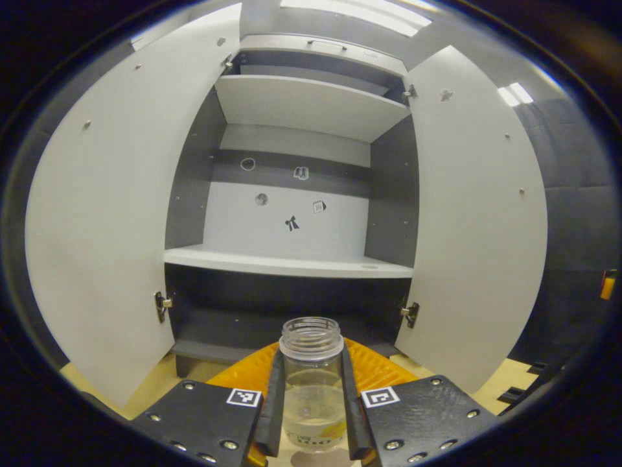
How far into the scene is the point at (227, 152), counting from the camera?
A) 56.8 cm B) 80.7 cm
A)

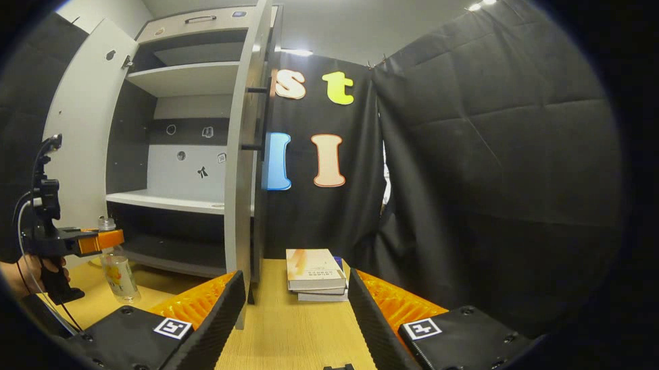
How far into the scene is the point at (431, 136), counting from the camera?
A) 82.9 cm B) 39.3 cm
A)

